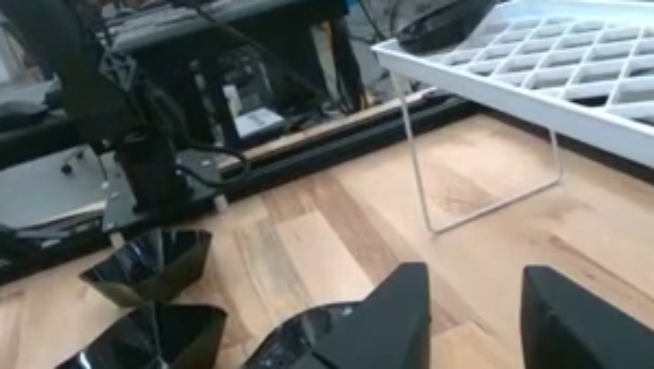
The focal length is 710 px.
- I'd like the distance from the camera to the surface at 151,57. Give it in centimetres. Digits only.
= 116.5
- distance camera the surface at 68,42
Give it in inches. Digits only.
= 24.2
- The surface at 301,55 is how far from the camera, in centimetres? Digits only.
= 126.0
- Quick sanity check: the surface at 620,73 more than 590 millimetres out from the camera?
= no
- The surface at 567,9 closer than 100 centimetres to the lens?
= yes
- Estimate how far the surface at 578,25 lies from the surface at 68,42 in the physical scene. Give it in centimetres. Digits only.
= 41.5
